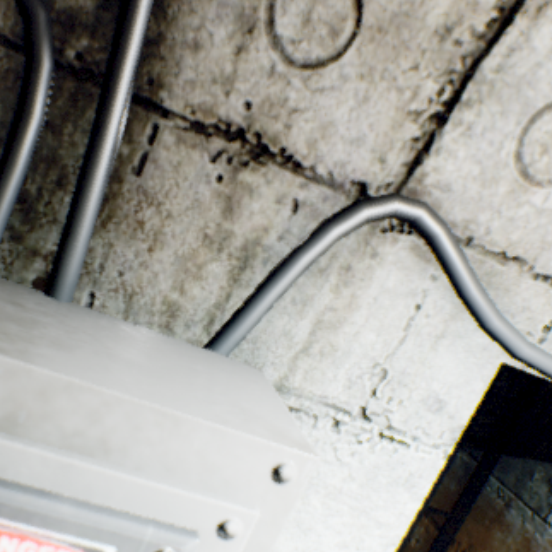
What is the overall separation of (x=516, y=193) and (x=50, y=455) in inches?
28.3

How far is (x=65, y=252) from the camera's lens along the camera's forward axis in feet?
2.15

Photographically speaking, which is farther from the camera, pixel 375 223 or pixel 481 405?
pixel 481 405

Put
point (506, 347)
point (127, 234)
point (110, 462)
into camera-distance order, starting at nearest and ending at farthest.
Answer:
point (110, 462), point (127, 234), point (506, 347)

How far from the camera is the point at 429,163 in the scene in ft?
2.64

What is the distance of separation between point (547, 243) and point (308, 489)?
53 centimetres

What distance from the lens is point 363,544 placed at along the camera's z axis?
3.17ft

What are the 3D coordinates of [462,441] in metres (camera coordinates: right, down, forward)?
(0.71, 0.66, 2.23)

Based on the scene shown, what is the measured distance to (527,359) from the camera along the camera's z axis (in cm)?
92

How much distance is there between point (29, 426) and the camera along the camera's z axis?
0.47 meters

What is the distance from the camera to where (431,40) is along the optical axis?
2.43 feet

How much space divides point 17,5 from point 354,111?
0.43m

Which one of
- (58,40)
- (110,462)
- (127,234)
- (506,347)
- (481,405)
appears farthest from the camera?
(481,405)

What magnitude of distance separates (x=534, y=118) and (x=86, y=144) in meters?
0.60

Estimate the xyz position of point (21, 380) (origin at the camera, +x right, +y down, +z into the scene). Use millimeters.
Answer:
(-232, 95, 463)

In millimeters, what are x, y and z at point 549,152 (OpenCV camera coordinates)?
(369, -166, 834)

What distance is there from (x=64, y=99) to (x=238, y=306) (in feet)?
1.20

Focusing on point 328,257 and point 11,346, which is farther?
point 328,257

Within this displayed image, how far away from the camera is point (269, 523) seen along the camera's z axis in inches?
22.3

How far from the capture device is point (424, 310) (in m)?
0.89

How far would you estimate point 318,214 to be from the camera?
0.80 metres

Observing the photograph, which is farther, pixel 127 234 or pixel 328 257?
pixel 328 257

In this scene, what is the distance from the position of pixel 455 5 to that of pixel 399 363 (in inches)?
19.6
